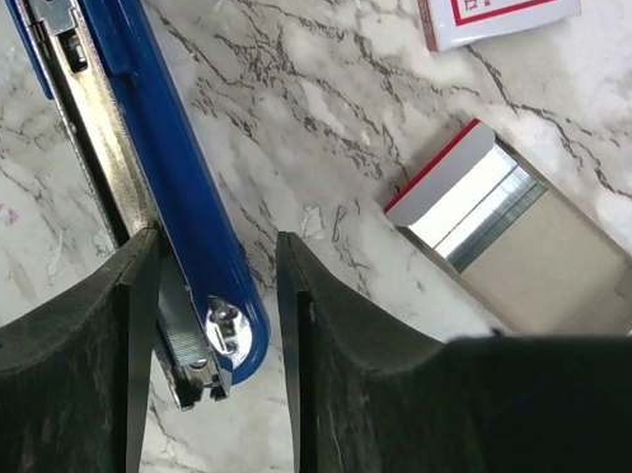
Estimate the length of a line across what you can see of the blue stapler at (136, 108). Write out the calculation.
True size ≈ 3.4 cm
Endpoints: (70, 137), (176, 91)
Apparent size = √((176 - 70)² + (137 - 91)²) = 116 px
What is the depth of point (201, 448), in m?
0.20
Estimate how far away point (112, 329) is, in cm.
9.1
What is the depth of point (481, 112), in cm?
16.5
